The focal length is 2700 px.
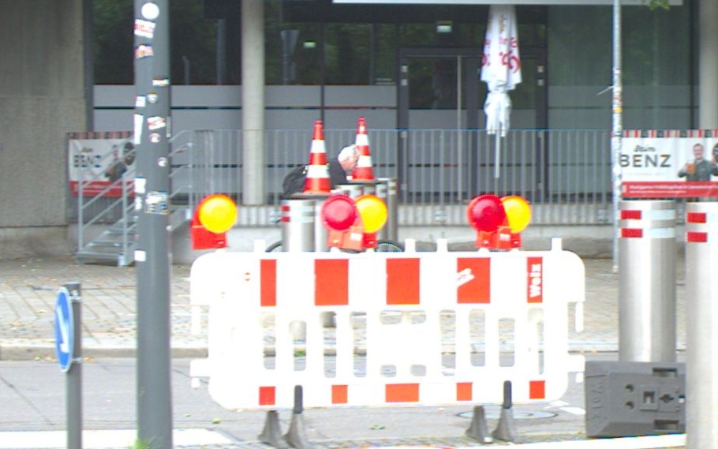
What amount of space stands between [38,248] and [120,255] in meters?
2.95

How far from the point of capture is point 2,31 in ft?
137

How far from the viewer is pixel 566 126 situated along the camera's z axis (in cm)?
4478

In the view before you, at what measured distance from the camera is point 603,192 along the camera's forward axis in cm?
4057

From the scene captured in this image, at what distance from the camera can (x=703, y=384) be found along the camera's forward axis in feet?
48.1

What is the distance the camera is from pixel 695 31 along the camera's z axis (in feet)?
149

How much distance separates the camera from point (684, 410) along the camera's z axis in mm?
14655

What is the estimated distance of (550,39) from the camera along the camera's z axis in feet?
139

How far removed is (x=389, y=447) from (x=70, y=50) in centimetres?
2874

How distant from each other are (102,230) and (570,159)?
7873 mm

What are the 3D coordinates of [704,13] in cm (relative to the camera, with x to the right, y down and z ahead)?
(580, -350, 4535)

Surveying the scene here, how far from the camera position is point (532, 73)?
1663 inches

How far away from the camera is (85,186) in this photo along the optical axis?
43042mm

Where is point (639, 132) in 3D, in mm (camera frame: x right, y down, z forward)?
(4199, -1365, 40487)

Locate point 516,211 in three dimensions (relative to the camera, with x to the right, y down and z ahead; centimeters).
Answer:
(235, -19, 4036)
